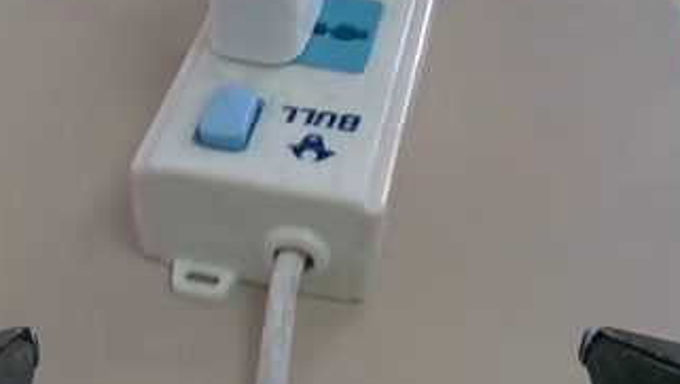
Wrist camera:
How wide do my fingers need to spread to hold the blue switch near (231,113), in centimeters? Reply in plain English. The span of the blue switch near (231,113) from edge to edge is 1.2 centimeters.
